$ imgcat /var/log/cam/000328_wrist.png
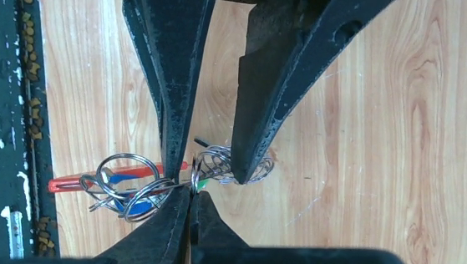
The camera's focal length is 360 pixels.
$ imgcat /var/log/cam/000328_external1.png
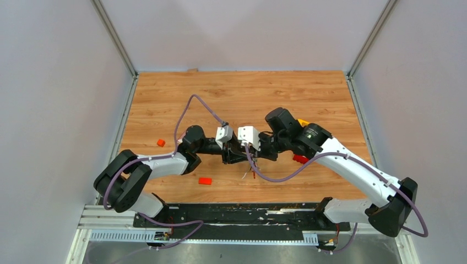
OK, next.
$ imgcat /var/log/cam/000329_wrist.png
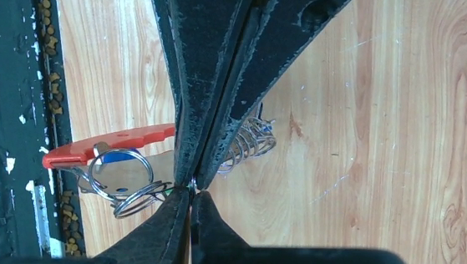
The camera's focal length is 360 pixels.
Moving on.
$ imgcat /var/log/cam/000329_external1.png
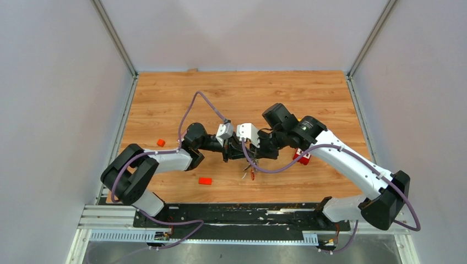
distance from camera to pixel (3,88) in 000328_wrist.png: 299 millimeters
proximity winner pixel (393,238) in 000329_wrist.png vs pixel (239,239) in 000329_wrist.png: Pixel (239,239) in 000329_wrist.png
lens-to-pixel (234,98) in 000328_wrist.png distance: 340 millimeters
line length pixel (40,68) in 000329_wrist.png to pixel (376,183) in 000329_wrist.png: 326 millimeters
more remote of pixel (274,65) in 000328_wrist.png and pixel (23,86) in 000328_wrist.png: Pixel (23,86) in 000328_wrist.png
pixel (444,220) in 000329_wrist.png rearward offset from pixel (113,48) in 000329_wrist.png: 55 millimeters
